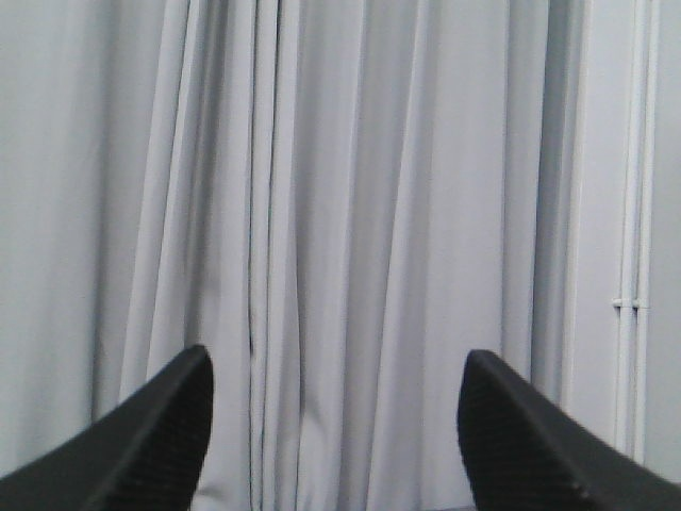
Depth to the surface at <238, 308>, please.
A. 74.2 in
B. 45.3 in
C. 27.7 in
C
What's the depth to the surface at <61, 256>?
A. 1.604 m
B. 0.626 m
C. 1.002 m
B
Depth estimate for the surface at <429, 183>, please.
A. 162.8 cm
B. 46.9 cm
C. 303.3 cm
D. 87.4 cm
D
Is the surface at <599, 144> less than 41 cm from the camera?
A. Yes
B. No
B
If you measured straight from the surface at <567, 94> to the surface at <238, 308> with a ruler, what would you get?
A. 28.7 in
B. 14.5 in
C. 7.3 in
A
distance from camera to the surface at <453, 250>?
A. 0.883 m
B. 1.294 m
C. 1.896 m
A
